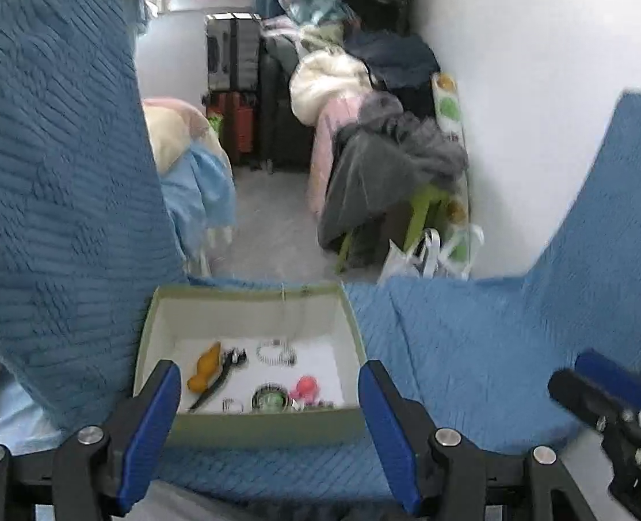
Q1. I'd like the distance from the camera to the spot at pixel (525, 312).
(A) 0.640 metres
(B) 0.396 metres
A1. (A)

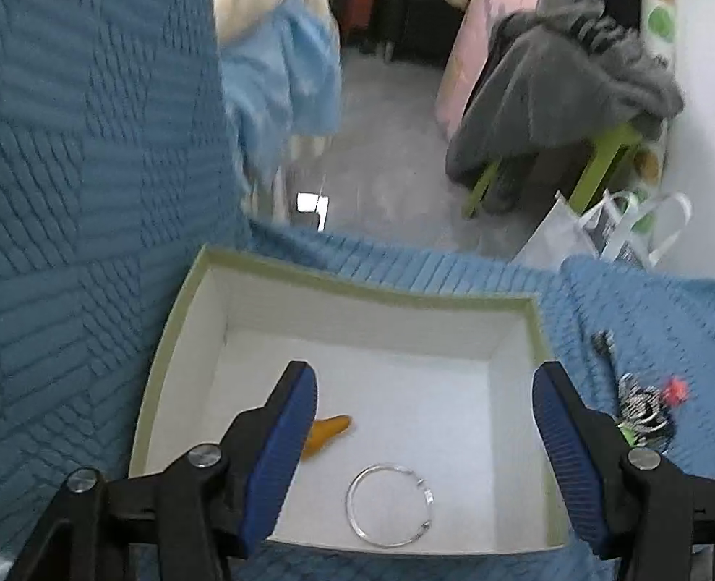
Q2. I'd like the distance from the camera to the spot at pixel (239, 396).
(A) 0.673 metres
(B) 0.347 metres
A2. (B)

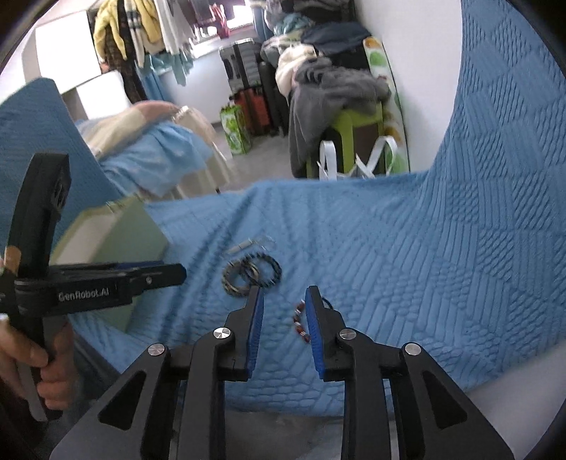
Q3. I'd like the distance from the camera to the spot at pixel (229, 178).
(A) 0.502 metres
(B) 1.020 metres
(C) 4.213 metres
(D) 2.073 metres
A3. (B)

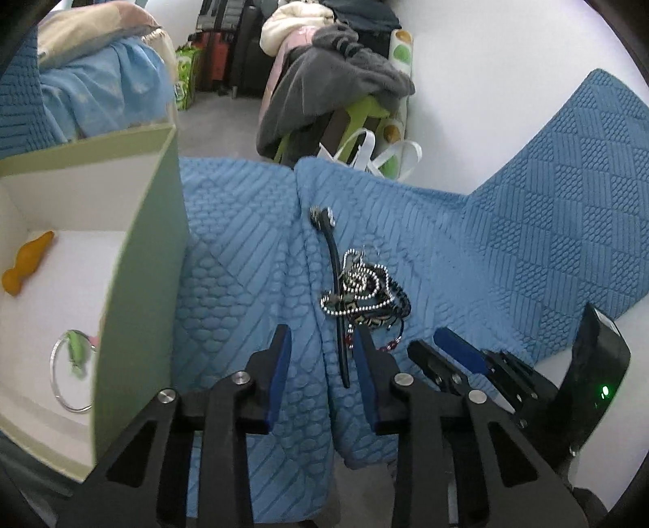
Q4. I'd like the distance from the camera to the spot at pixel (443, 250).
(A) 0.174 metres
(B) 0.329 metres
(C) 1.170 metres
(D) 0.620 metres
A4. (B)

